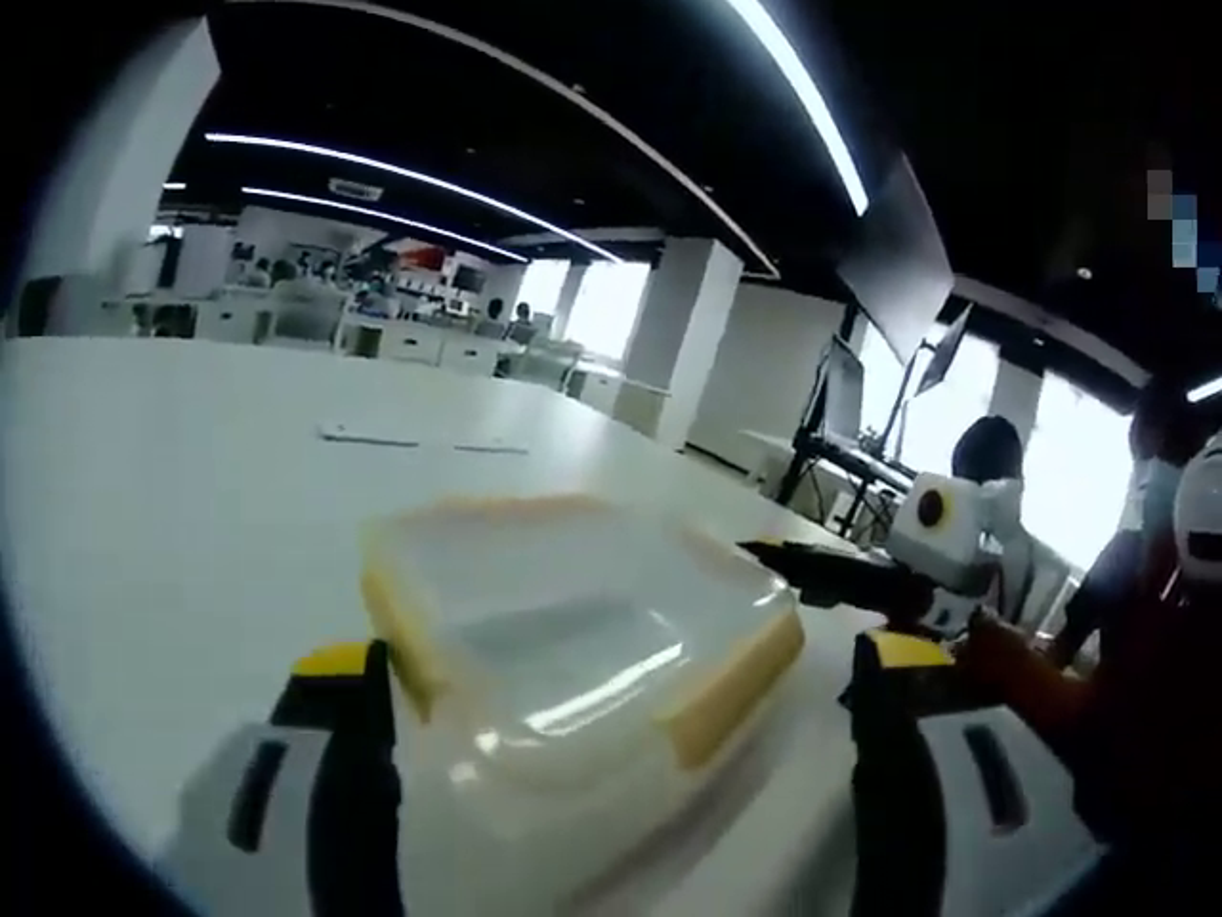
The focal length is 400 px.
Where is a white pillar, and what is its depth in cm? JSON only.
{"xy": [694, 285], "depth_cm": 446.4}
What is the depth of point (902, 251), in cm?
69.7
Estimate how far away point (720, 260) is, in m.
4.430
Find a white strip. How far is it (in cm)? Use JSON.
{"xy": [434, 228], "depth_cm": 539.5}
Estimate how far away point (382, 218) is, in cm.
511.7
